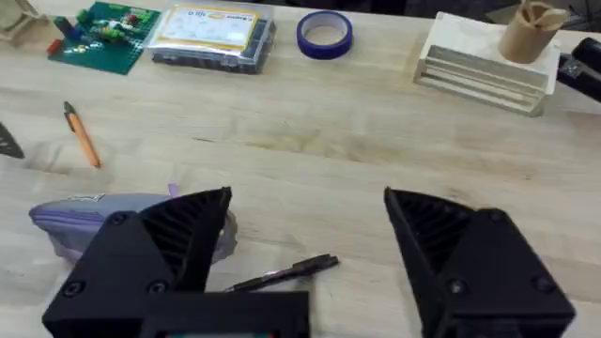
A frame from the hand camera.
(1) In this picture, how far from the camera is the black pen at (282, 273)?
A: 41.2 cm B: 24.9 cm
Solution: A
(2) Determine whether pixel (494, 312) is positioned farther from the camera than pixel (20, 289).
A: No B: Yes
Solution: A
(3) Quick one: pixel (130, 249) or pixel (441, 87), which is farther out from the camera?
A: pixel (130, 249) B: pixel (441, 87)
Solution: B
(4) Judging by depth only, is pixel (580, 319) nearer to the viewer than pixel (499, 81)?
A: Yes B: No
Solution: A
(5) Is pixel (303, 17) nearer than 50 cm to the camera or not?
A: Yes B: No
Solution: B
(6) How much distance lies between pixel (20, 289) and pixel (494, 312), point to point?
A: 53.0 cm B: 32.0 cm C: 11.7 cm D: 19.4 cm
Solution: A
